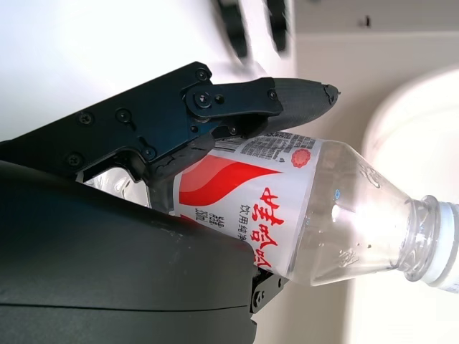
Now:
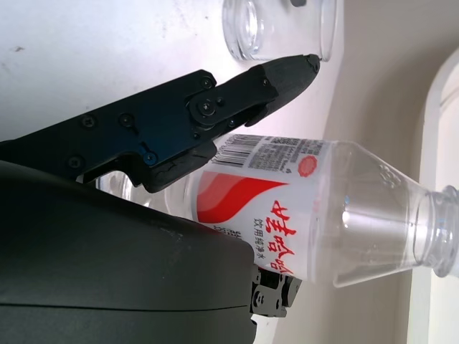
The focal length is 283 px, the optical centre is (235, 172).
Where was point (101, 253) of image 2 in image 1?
on the gripper
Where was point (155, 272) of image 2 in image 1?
on the gripper
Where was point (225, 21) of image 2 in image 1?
hidden
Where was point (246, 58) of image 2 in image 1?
hidden
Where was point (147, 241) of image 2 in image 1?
on the gripper
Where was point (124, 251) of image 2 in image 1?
on the gripper
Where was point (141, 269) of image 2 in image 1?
on the gripper
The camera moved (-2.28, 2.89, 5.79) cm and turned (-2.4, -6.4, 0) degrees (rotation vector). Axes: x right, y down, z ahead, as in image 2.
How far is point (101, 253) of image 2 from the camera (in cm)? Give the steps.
In image 1: it moves with the camera, so can't triangulate
Depth: about 5.5 cm
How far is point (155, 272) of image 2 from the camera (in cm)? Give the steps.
In image 1: it moves with the camera, so can't triangulate
Depth: about 6.4 cm
